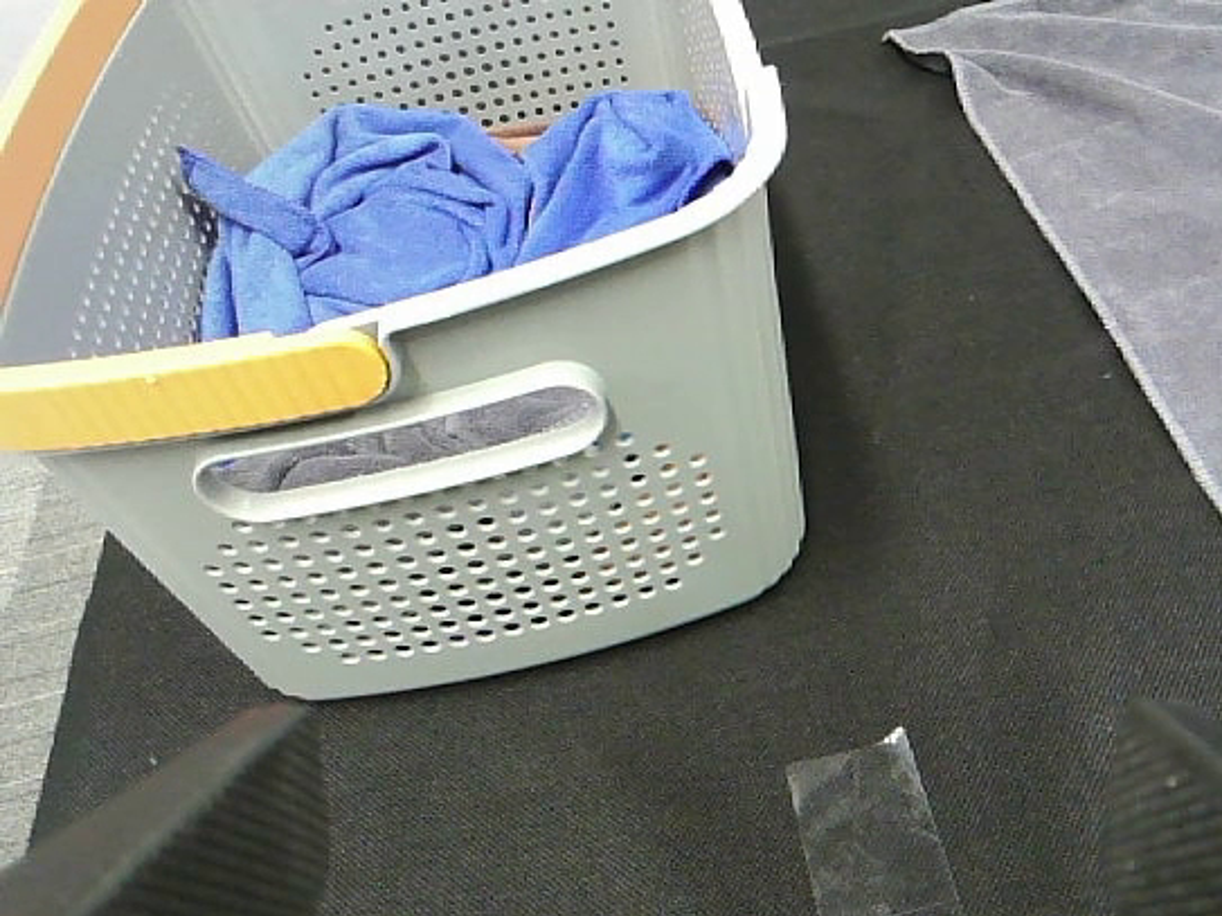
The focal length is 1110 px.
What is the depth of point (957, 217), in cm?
57.8
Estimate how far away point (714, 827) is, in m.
0.39
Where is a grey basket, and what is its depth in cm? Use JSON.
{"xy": [520, 518], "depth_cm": 37.1}
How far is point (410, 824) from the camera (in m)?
0.41
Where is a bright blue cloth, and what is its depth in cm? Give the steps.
Location: (430, 190)
Endpoints: (210, 247), (704, 118)
Size in pixels = √((704 − 210)² + (247 − 118)²) = 511 px
True size ≈ 24.0 cm
Distance from the camera = focal length × true size ÷ size in pixels = 1110 × 24.0 ÷ 511 = 52.1 cm
